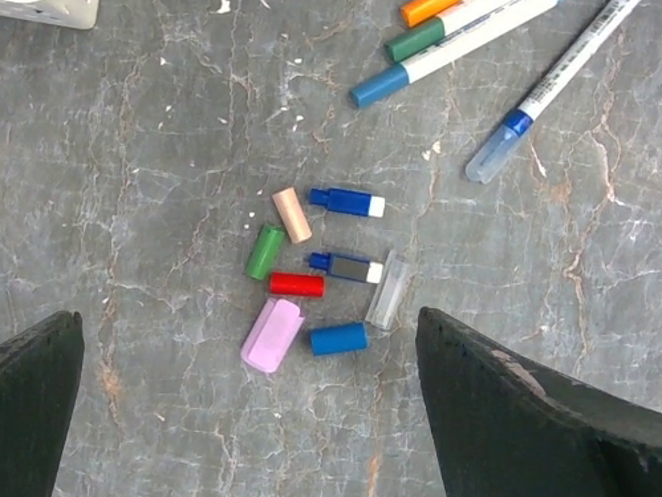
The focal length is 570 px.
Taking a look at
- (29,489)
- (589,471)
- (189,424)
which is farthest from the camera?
(189,424)

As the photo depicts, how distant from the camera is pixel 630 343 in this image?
35.2 centimetres

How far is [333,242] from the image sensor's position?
1.097ft

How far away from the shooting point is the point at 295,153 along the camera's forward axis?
1.073 feet

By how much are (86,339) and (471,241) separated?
234 mm

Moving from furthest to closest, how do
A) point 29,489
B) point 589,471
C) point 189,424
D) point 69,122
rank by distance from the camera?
point 189,424
point 69,122
point 29,489
point 589,471

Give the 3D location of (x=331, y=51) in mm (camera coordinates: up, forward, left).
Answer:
(110, 322, 1)

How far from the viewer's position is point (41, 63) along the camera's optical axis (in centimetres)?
31.2

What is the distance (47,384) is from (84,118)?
24.2cm

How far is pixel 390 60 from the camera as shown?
32.4 cm

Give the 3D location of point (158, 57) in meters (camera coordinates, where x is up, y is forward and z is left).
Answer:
(0.108, 0.316, 0.098)

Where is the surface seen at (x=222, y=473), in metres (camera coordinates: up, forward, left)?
(-0.138, 0.346, 0.067)

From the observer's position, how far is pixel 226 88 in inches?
12.61

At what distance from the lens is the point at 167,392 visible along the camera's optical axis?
339 mm

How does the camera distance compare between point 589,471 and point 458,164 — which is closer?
point 589,471

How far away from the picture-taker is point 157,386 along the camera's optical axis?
33.8cm

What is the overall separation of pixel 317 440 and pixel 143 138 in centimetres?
20.7

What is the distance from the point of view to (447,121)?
1.084 feet

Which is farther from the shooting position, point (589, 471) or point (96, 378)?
point (96, 378)

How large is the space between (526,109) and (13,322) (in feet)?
1.048

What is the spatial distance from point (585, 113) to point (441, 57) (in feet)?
0.285

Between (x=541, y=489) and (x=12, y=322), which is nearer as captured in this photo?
(x=541, y=489)

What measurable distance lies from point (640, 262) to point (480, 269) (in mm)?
88
